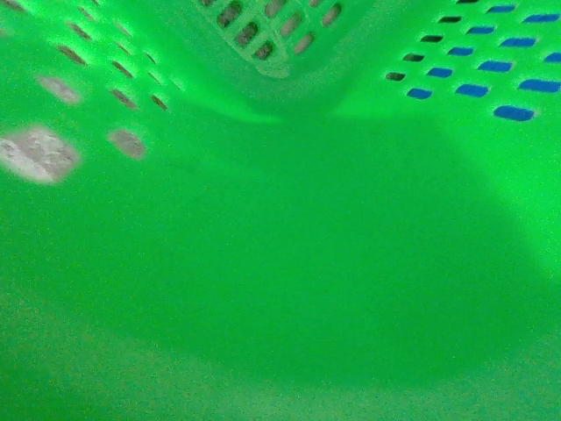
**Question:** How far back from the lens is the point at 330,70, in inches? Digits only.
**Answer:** 4.2

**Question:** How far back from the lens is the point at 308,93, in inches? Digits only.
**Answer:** 4.2

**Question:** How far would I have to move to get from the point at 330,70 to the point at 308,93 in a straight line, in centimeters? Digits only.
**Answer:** 1.0

